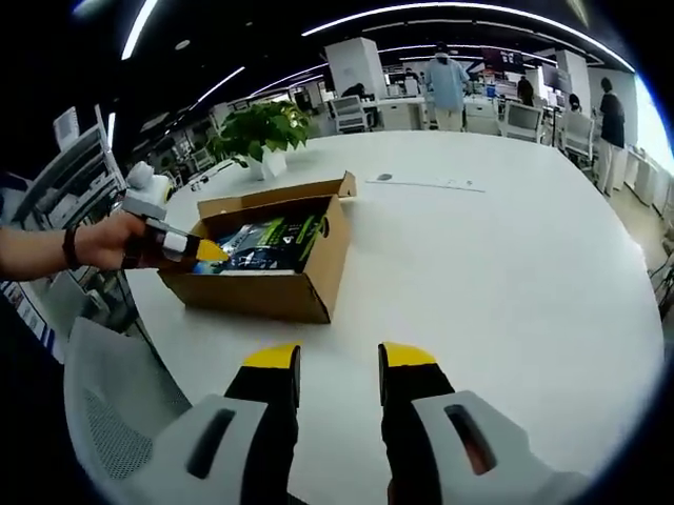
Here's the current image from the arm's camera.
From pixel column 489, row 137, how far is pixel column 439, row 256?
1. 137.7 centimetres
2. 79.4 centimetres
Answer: 2. 79.4 centimetres
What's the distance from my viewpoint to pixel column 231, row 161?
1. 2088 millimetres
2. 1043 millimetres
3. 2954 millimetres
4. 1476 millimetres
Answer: 4. 1476 millimetres
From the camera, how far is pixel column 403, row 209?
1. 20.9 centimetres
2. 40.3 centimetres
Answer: 2. 40.3 centimetres
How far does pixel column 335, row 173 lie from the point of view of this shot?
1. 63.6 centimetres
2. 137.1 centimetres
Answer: 1. 63.6 centimetres
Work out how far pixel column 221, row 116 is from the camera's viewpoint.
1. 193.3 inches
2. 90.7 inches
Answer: 1. 193.3 inches
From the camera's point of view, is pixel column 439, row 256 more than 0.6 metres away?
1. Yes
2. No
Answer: 2. No
